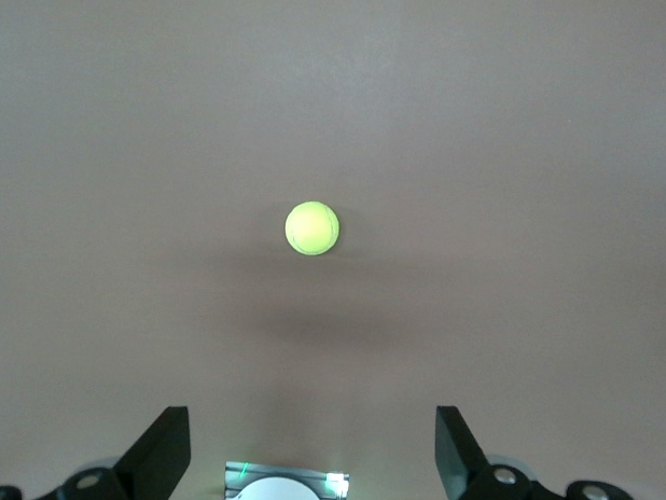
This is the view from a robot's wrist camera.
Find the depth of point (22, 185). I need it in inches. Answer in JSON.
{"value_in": 21.9}
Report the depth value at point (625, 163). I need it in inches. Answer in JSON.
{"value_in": 20.3}
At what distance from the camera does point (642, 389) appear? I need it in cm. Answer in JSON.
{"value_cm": 58.5}
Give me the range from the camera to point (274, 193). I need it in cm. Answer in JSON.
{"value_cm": 54.4}
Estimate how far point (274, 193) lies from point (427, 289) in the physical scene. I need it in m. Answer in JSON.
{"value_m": 0.241}
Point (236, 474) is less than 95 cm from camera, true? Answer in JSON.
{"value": true}
